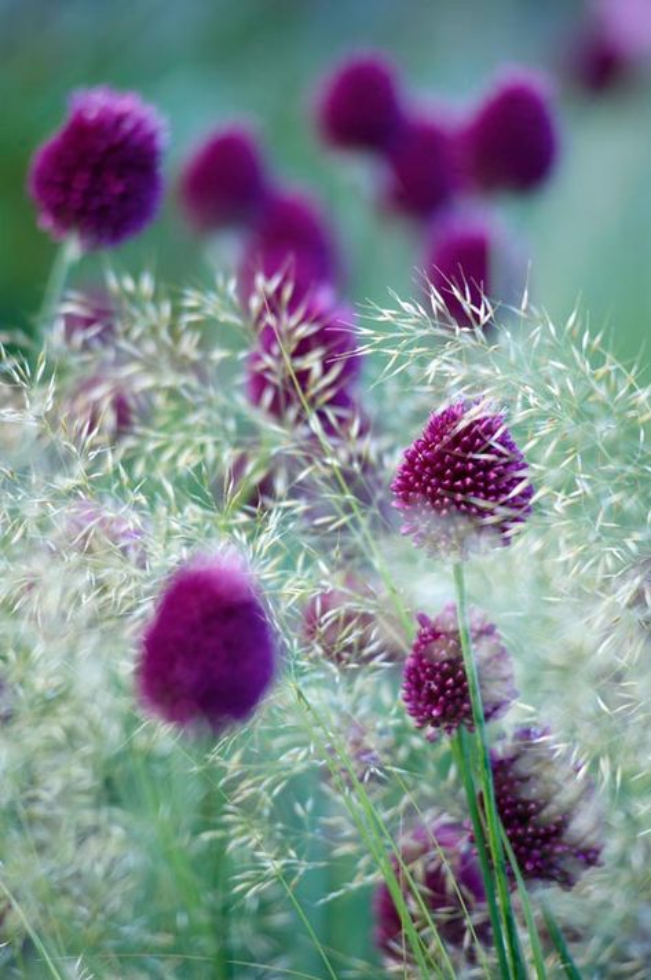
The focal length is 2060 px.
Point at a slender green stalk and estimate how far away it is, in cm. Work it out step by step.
Location: (479, 843)
Edges: (460, 730), (507, 975)
Size in pixels = √((507 - 460)² + (975 - 730)²) = 249 px
True size ≈ 5.0 cm
Distance from the camera = focal length × true size / size in pixels = 2060 × 5.0 / 249 = 41.4 cm
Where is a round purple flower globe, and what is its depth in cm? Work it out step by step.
Location: (208, 646)
Edges: (191, 724), (226, 555)
Size in pixels = √((226 - 191)² + (724 - 555)²) = 173 px
True size ≈ 3.3 cm
Distance from the camera = focal length × true size / size in pixels = 2060 × 3.3 / 173 = 39.3 cm
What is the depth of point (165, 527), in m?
0.446
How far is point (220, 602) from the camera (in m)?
0.390
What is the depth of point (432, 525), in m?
0.412
